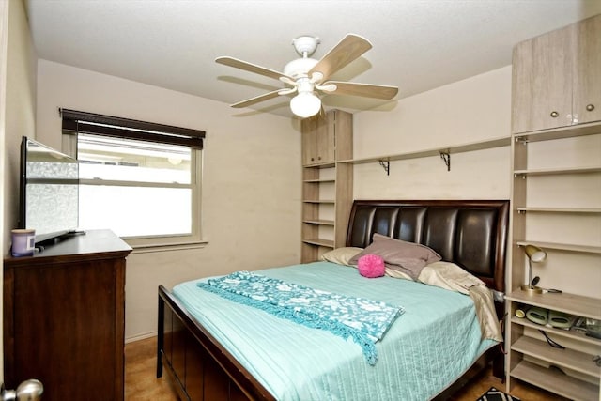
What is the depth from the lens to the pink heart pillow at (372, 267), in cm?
264.6
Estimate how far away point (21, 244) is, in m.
1.336
